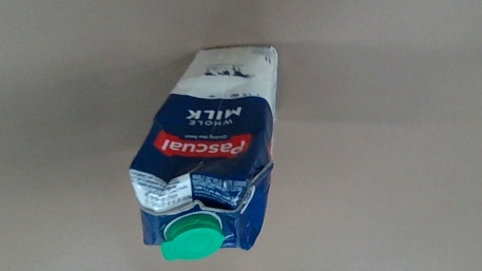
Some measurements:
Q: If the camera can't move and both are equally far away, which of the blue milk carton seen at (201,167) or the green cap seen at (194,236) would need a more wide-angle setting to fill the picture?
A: The blue milk carton.
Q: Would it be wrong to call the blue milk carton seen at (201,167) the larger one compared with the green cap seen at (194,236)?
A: No.
